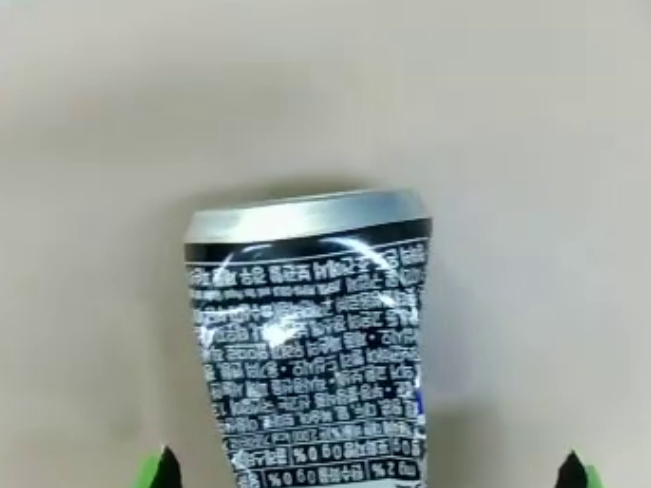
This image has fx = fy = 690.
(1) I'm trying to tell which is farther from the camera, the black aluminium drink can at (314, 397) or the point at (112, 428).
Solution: the point at (112, 428)
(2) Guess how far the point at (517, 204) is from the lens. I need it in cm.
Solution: 17.0 centimetres
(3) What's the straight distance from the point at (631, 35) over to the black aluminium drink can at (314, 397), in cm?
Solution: 13.1 centimetres
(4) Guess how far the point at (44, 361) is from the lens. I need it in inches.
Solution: 6.2 inches
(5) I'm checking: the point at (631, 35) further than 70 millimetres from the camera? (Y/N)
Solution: Y
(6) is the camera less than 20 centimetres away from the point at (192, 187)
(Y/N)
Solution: Y
